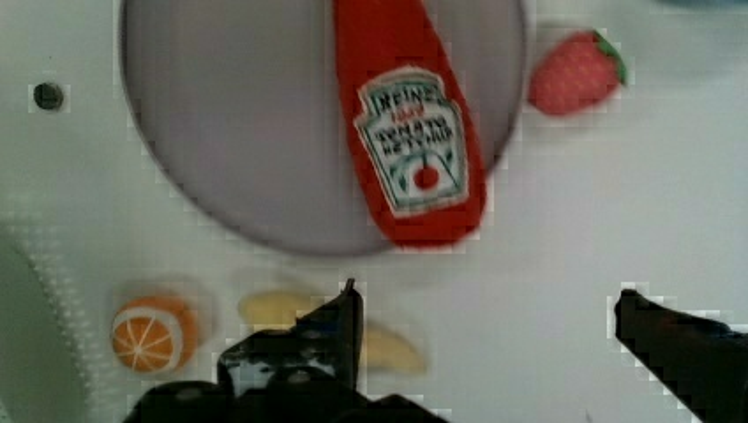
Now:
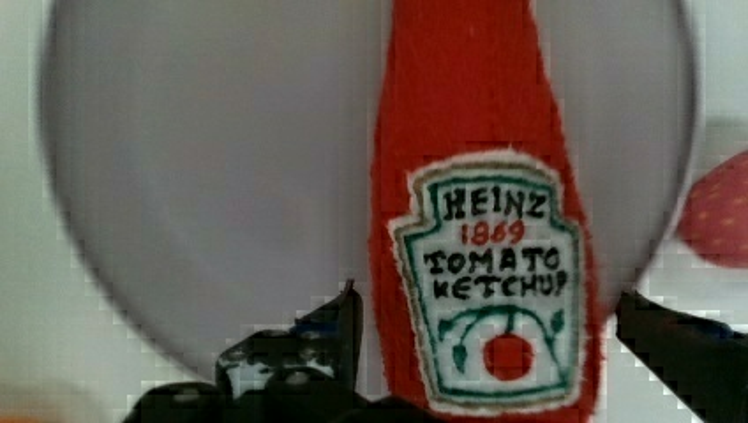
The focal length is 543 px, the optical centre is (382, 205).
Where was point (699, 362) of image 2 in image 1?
on the gripper
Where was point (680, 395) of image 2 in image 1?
on the gripper
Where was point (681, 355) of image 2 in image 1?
on the gripper
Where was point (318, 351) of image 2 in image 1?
on the gripper
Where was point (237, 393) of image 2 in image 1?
on the gripper
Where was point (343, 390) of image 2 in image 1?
on the gripper
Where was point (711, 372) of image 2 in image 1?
on the gripper
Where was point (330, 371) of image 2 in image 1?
on the gripper
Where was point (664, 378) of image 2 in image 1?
on the gripper
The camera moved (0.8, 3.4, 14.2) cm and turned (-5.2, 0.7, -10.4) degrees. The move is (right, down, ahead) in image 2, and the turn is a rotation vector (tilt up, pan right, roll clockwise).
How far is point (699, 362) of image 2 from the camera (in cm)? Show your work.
In image 1: it moves with the camera, so can't triangulate
Estimated depth ≈ 13.1 cm
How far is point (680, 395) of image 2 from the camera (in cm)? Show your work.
In image 1: it moves with the camera, so can't triangulate
Estimated depth ≈ 14.0 cm
